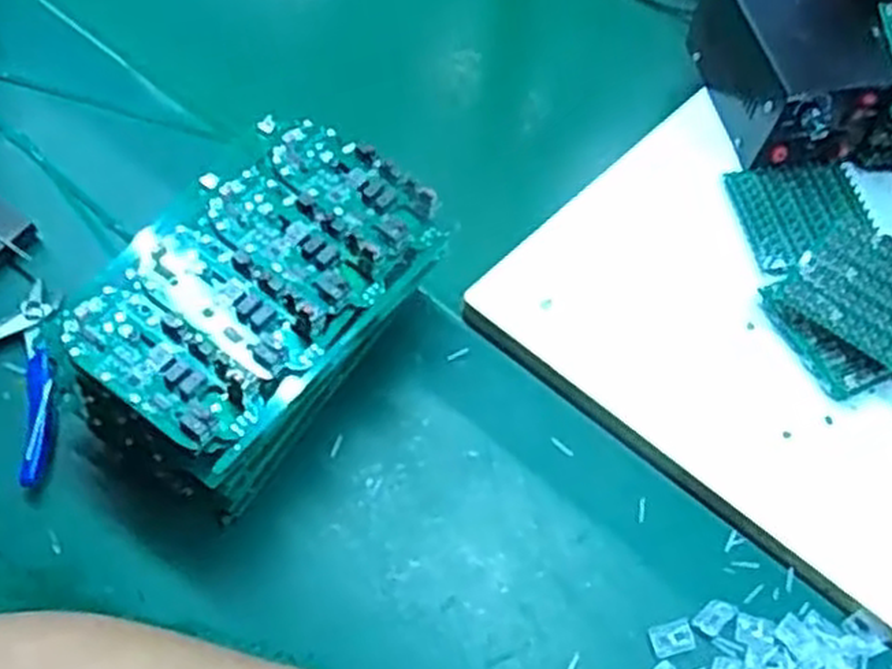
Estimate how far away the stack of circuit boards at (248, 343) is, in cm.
49.2
